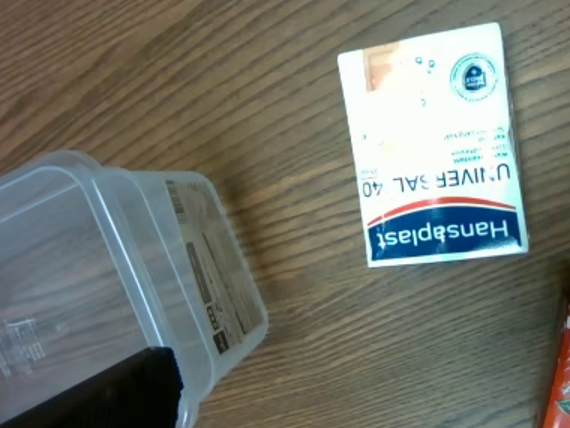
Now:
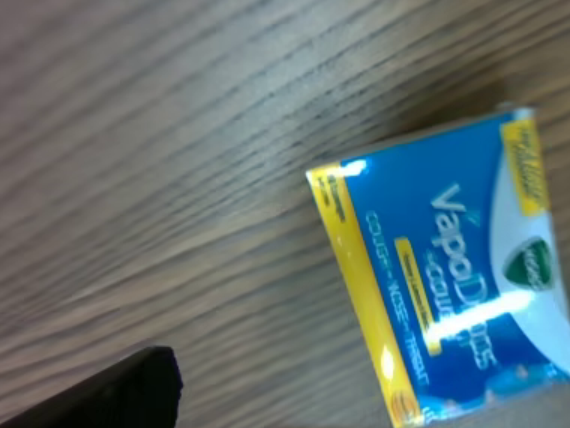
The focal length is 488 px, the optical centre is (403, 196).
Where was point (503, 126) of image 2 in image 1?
out of view
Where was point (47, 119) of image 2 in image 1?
out of view
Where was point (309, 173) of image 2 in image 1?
out of view
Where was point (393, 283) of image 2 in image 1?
out of view
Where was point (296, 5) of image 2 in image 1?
out of view
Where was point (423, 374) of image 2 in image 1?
out of view
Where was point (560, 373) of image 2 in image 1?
out of view
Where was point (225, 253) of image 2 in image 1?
[564, 83]
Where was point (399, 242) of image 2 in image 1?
out of view
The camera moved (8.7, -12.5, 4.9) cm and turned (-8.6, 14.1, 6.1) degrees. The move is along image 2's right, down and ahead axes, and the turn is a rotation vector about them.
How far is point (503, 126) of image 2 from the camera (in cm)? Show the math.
In image 1: out of view, so can't triangulate
Estimated depth ≈ 16.8 cm
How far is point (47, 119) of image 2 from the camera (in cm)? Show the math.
In image 1: out of view, so can't triangulate
Estimated depth ≈ 18.6 cm
